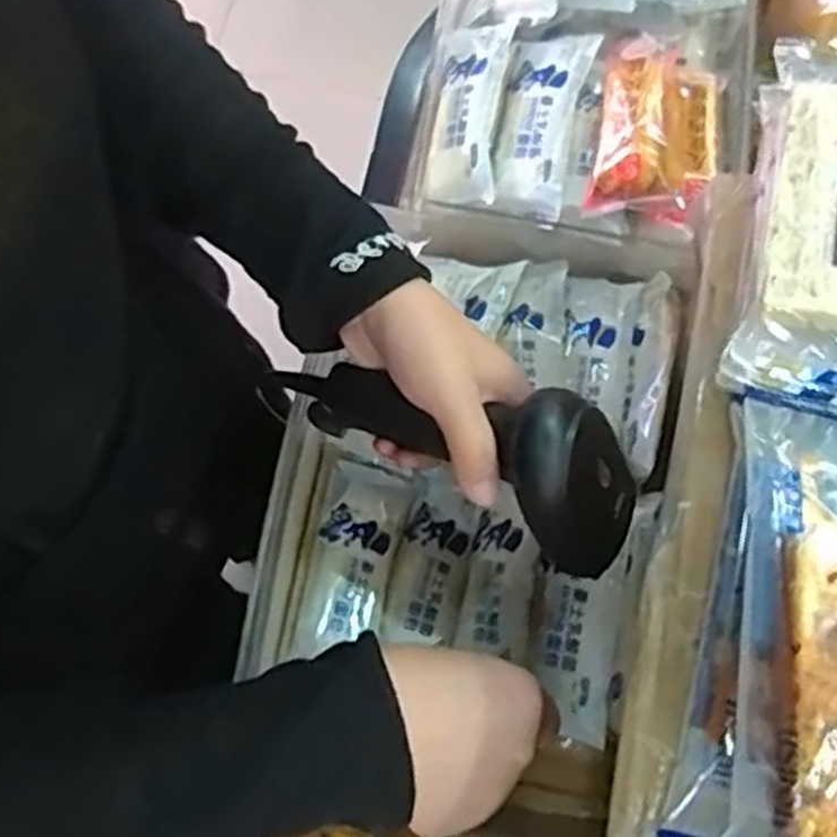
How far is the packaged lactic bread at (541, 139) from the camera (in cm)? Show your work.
Edges: (562, 35), (519, 215)
Physical span: about 10.9 cm
Span in pixels = sqrt((562 - 519)^2 + (215 - 35)^2) = 185 px
Focal length: about 860 px
Distance = focal length * physical span / span in pixels = 860 * 10.9 / 185 = 50.7 cm
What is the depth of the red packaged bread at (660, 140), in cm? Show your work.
Edges: (673, 47), (646, 217)
Physical span: about 9.7 cm
Span in pixels = sqrt((673 - 646)^2 + (217 - 47)^2) = 172 px
Distance = focal length * physical span / span in pixels = 860 * 9.7 / 172 = 48.5 cm
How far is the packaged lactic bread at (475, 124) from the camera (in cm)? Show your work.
Edges: (479, 27), (456, 205)
Physical span: about 10.8 cm
Span in pixels = sqrt((479 - 456)^2 + (205 - 27)^2) = 179 px
Distance = focal length * physical span / span in pixels = 860 * 10.8 / 179 = 51.9 cm
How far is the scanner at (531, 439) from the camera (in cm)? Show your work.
Edges: (271, 372), (606, 570)
Physical span: about 18.3 cm
Span in pixels = sqrt((606 - 271)^2 + (570 - 372)^2) = 389 px
Distance = focal length * physical span / span in pixels = 860 * 18.3 / 389 = 40.5 cm
